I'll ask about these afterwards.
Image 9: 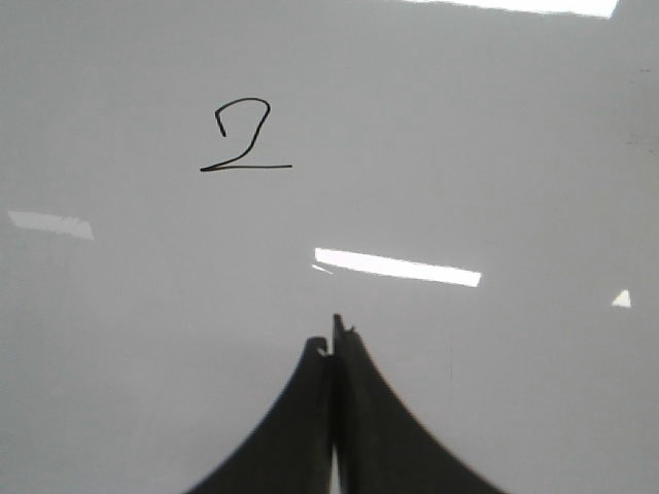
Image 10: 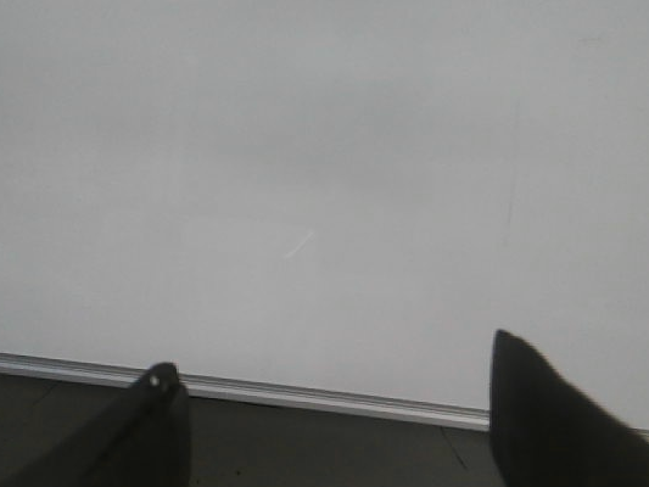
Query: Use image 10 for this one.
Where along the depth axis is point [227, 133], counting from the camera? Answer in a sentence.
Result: It's about 32.4 cm away.
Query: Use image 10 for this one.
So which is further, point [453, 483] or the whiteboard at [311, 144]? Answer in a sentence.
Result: Point [453, 483] lies farther out.
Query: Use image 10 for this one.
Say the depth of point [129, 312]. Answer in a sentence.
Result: The depth is 39.7 cm.
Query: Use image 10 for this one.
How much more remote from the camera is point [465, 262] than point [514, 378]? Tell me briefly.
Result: by 24.7 cm
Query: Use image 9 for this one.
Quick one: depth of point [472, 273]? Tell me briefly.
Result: Estimated at 36.1 cm.
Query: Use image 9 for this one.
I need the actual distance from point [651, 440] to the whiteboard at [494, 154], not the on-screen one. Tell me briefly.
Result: About 22.1 cm apart.
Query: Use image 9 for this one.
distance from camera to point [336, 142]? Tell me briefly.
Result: Estimated at 38.0 cm.
